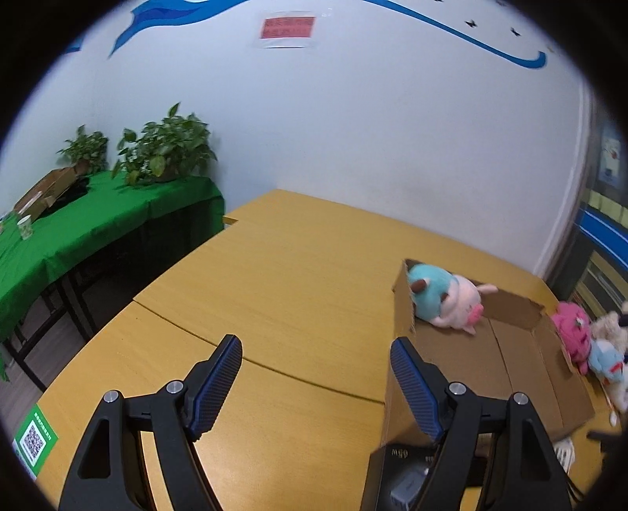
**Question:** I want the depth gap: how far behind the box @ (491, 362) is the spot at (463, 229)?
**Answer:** 50.6 centimetres.

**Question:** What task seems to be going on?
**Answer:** Moving plush toys into or out of a box

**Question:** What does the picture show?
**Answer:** A robot's two black grippers are over a wooden table with plush toys and an open cardboard box, in a white-walled room with potted plants.

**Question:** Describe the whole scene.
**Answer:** Two black gripper jaws with blue ridged pads reach over a yellow wooden table, where an open cardboard box holds a teal-and-pink plush toy. More plush toys sit to the right of the box. On the left, a table with a green cloth holds leafy plants, a paper cup and another cardboard box, in front of a white wall with blue decorations.

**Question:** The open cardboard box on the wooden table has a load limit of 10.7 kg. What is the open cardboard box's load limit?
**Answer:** 10.7 kg

